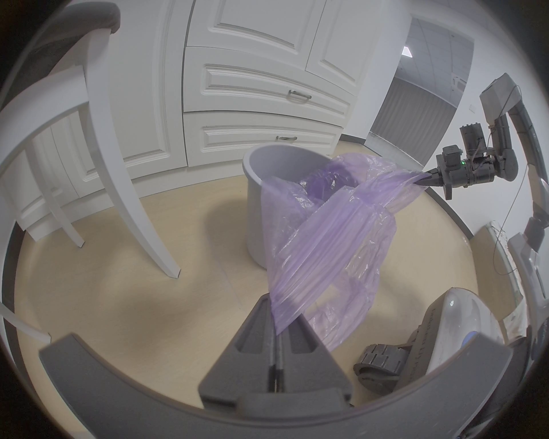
1. The spot at pixel (153, 149) or the spot at pixel (154, 240), which one's closer?
The spot at pixel (154, 240).
2. distance from camera to the spot at pixel (252, 222) (centimeters)?
26.6 centimetres.
3. Range to the spot at pixel (139, 237) (centimeters)?
17.7 centimetres.
4. how far away is the spot at pixel (176, 174) from the camera in this shot
I need it in centimeters.
44.3 centimetres.
